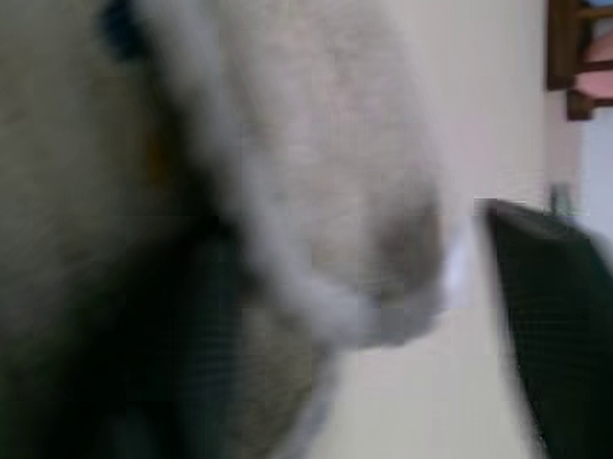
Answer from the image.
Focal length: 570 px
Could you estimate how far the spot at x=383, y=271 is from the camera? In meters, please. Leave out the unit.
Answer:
0.102
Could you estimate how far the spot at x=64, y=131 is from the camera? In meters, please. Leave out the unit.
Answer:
0.068
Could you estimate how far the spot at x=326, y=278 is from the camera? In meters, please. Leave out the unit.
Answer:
0.092
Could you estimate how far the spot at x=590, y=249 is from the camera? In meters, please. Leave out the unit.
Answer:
0.079
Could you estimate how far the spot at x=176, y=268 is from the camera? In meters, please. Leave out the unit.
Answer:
0.074
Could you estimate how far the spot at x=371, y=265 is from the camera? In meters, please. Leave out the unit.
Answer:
0.101
